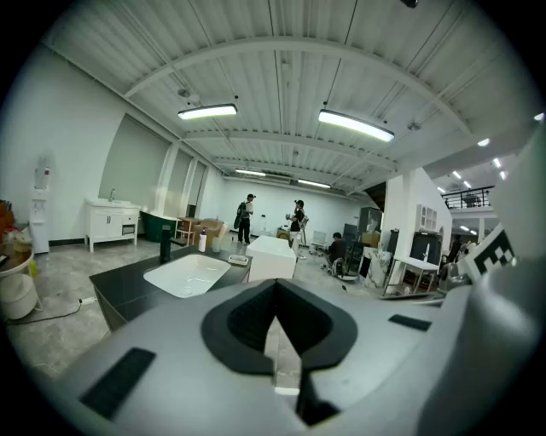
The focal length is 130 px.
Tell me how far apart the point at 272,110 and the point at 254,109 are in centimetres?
31.0

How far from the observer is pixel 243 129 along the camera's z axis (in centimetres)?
241.9

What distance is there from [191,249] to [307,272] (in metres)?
2.470

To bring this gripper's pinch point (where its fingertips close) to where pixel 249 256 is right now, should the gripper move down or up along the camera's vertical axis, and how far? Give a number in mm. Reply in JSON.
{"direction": "down", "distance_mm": 237}

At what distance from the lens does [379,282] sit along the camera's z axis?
2052 millimetres

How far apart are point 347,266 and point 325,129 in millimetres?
3305

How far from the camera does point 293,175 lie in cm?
441.5

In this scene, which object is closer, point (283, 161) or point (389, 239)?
point (389, 239)

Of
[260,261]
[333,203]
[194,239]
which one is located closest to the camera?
[260,261]

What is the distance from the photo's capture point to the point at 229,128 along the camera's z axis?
2.429m

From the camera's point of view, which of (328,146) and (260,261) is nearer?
(260,261)

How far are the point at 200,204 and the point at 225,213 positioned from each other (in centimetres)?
96.8

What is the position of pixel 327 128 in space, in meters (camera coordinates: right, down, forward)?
(0.991, -1.614, 1.971)

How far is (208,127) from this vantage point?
2.435m

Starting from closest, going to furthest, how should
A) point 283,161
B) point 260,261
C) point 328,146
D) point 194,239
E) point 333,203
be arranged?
point 260,261
point 328,146
point 194,239
point 283,161
point 333,203

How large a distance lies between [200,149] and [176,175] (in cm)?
109.9

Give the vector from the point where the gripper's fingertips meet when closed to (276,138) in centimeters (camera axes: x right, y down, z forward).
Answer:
(7.8, -167.5, 231.1)

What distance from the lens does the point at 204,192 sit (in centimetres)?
433.4

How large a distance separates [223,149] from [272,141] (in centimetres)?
185.4

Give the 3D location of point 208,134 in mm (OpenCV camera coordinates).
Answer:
(-1524, -1972, 2577)

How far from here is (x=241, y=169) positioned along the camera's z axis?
171.47 inches

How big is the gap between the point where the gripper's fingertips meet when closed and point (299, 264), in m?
3.272

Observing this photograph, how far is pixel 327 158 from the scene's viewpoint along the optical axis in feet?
10.153

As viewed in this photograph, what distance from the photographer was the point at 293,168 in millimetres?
4013

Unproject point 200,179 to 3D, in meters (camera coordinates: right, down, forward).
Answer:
(-2.620, -1.354, 4.203)

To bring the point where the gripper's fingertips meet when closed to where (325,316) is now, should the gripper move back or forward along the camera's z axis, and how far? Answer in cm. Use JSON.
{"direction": "back", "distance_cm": 5.4}

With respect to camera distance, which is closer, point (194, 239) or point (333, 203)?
point (194, 239)
